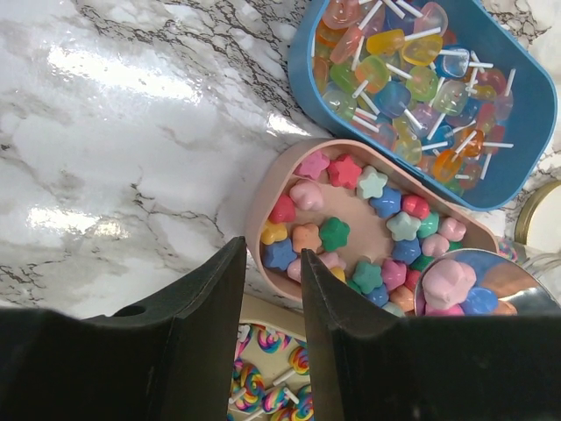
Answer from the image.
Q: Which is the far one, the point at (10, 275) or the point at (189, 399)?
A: point at (10, 275)
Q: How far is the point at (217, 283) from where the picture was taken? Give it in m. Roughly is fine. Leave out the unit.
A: 0.10
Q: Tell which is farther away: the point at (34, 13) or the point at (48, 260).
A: point at (48, 260)
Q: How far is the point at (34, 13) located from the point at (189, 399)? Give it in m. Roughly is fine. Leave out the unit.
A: 0.20
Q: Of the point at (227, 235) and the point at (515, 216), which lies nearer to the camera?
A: point at (227, 235)
